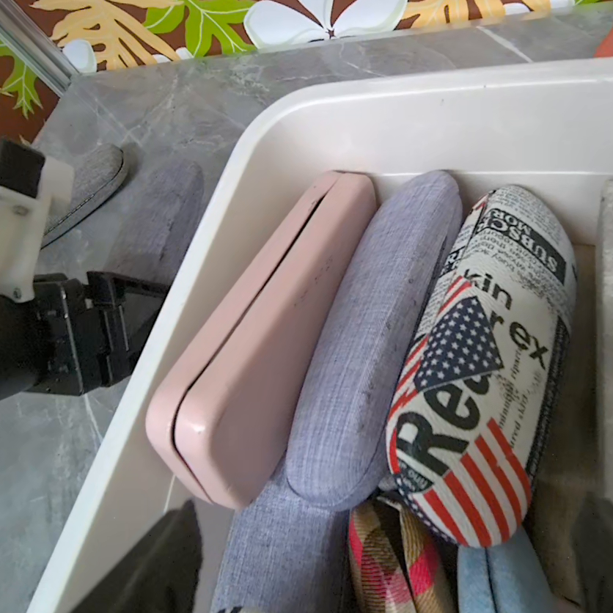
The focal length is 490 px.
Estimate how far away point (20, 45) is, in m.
0.726
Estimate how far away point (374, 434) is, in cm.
18.6
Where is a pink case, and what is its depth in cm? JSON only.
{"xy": [221, 408], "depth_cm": 18.2}
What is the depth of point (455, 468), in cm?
16.1
